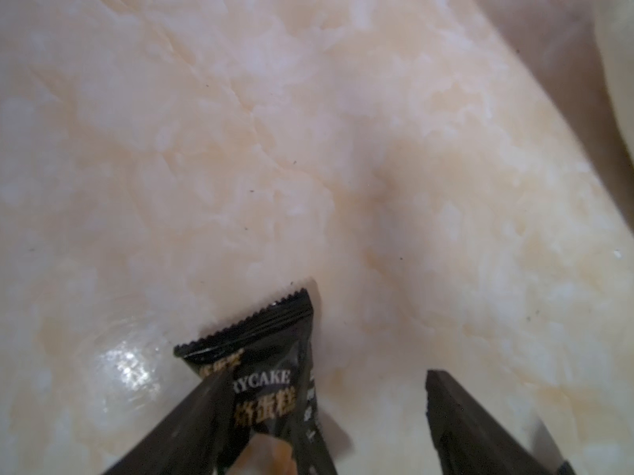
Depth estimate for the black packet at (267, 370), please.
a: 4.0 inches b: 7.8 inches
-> a
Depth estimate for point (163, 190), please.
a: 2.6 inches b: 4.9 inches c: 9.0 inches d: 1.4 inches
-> b
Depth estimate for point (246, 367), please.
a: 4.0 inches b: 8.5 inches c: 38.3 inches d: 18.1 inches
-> a
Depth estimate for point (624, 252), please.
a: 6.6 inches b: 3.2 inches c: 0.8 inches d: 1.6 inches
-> a
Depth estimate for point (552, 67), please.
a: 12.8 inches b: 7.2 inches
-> b
